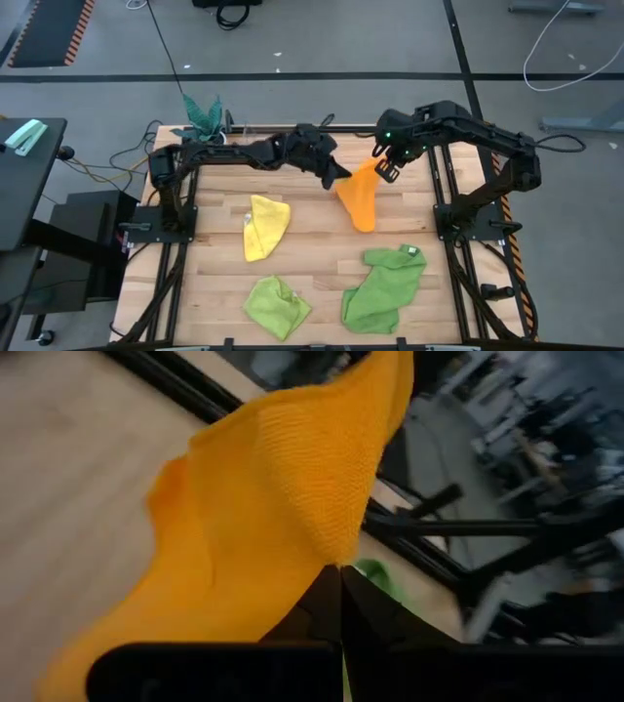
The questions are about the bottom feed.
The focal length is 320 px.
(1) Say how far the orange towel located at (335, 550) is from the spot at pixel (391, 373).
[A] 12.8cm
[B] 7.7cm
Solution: B
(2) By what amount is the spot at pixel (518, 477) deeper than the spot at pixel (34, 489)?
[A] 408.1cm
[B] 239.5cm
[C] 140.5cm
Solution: A
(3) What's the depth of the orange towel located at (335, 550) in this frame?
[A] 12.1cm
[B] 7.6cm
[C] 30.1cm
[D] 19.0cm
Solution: A
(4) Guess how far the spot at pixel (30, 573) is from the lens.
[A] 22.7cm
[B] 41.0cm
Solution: A
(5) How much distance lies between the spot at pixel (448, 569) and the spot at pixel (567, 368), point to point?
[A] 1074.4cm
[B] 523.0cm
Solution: B
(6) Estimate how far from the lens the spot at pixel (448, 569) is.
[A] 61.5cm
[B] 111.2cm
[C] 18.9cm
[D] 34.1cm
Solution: A
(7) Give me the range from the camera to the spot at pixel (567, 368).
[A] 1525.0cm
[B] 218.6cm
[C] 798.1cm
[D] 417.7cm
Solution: D
